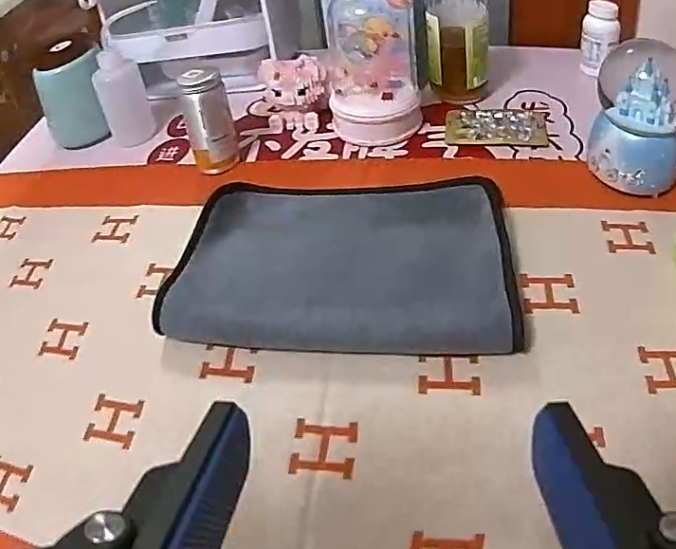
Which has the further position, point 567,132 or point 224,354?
point 567,132

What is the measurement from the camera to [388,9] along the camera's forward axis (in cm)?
63.7

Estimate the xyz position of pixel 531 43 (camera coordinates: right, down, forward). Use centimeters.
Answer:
(29.5, -35.9, 81.1)

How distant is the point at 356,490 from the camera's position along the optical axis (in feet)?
1.223

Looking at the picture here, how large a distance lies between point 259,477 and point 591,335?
0.907 feet

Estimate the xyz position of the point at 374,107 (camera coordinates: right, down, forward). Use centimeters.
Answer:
(3.9, -18.4, 62.2)

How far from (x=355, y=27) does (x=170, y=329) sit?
0.439 metres

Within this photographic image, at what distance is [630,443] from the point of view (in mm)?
360

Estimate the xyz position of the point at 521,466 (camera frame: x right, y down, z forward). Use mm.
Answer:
(123, 132, 366)

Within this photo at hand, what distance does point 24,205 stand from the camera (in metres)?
0.670

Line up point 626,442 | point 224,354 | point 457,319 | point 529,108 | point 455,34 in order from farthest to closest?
point 529,108, point 455,34, point 224,354, point 457,319, point 626,442

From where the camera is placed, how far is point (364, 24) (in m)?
0.664

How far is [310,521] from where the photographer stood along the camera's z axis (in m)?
0.361

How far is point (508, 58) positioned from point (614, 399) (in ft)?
1.811

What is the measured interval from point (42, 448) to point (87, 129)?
46.3cm

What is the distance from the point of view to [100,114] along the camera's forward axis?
2.367 feet

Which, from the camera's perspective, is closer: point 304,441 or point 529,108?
point 304,441

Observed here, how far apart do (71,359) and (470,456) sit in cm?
35.2

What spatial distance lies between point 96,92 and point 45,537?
557mm

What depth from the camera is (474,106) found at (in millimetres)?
682

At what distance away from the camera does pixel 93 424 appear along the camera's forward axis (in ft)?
1.426

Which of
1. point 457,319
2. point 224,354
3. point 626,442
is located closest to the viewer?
point 626,442

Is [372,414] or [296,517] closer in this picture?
[296,517]
